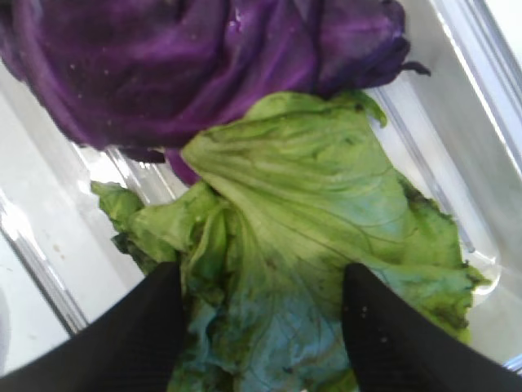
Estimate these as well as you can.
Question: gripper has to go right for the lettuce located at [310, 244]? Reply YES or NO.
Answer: YES.

